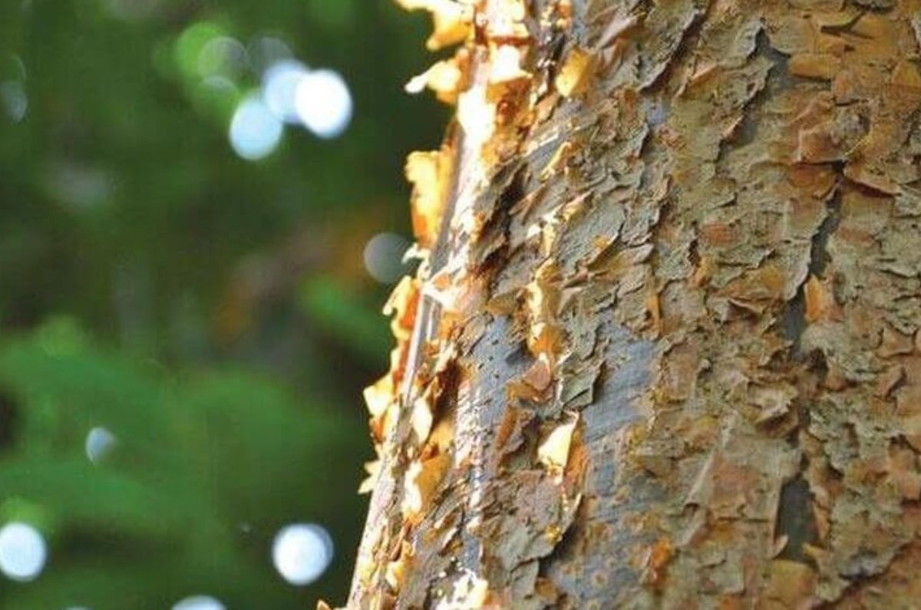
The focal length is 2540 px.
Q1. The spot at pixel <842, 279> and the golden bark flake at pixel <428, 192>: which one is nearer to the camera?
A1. The spot at pixel <842, 279>

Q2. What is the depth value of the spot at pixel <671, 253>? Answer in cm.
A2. Roughly 105.7 cm

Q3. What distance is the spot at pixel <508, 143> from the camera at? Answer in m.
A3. Roughly 1.166 m

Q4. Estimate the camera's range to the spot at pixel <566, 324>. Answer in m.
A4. Roughly 1.062 m

